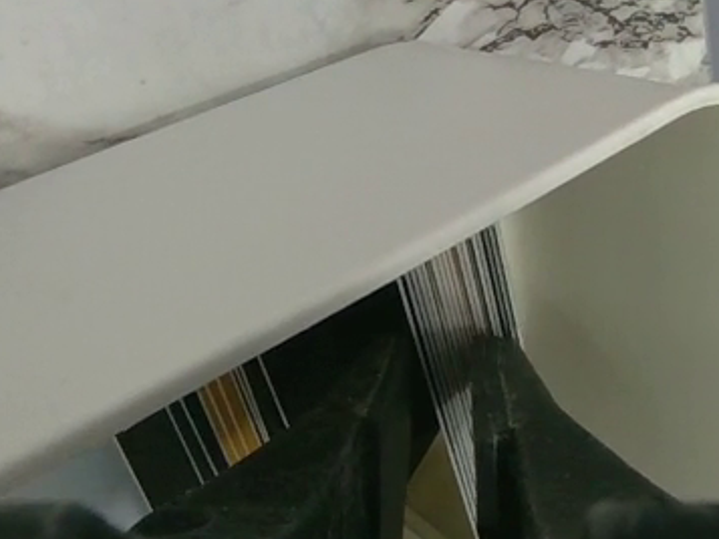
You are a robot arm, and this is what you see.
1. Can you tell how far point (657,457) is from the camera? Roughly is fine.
18cm
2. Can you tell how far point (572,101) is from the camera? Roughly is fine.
13cm
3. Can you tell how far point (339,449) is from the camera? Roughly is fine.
9cm
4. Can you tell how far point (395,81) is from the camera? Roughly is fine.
15cm
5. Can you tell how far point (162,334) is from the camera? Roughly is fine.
10cm
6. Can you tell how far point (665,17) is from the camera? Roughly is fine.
22cm
